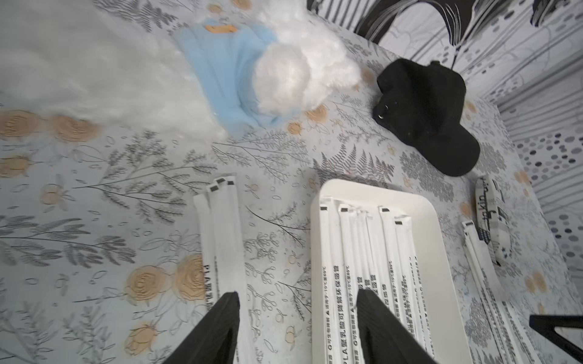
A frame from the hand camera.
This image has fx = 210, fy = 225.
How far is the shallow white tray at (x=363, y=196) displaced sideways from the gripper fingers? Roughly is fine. 93 mm to the right
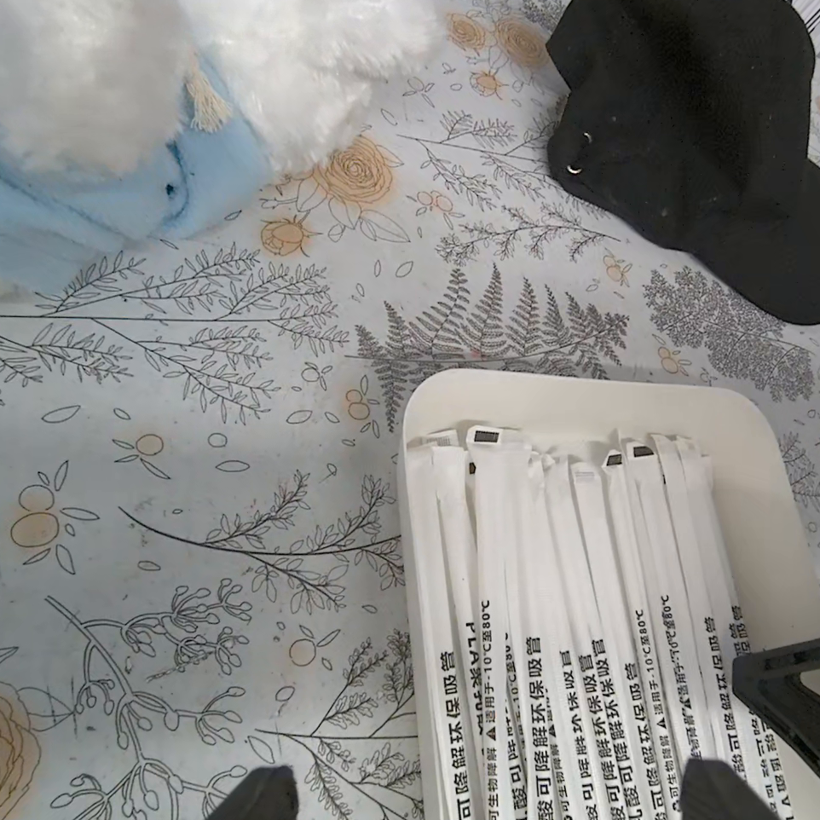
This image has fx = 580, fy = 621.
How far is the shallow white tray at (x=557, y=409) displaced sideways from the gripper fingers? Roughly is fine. 35 mm to the right
